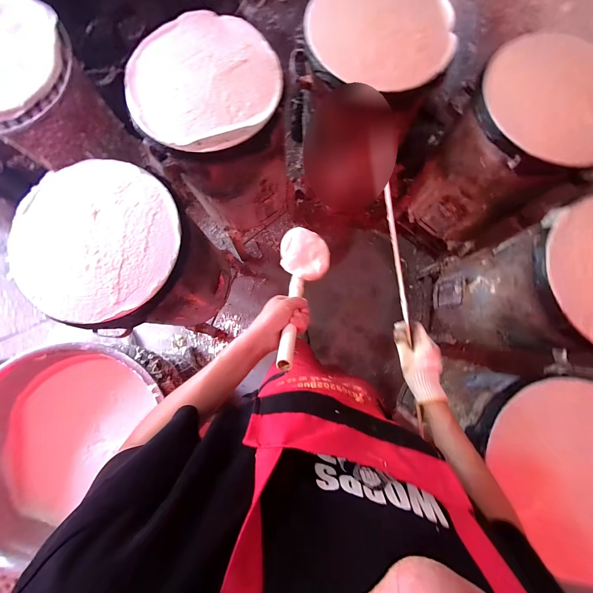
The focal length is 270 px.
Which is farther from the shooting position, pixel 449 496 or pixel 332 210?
pixel 332 210

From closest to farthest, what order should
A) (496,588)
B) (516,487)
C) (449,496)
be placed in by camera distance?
(496,588), (449,496), (516,487)

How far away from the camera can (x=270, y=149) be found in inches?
30.49

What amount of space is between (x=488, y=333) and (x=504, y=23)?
1257 millimetres

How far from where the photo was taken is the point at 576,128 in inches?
26.38

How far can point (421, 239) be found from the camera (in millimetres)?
1427

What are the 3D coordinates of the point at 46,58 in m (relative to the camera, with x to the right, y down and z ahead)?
(-0.631, -0.600, 0.686)

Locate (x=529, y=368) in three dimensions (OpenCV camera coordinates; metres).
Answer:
(0.757, 0.233, 0.885)

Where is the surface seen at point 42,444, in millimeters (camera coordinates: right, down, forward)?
(-776, 451, 831)

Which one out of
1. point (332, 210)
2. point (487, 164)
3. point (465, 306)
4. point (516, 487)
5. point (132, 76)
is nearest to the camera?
point (516, 487)

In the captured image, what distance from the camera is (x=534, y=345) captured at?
0.785 metres

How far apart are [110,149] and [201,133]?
0.467m

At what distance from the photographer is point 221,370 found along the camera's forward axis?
0.357m

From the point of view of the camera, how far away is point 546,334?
715 mm

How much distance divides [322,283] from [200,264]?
79.9cm

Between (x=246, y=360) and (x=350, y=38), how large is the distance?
2.827 ft

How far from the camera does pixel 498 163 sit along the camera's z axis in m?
0.721

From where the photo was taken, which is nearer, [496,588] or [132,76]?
[496,588]

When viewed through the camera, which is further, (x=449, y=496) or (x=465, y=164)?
(x=465, y=164)

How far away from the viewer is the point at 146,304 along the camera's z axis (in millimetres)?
613

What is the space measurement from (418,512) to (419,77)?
868mm

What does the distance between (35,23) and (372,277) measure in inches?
57.17

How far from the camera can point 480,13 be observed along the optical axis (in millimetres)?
1138
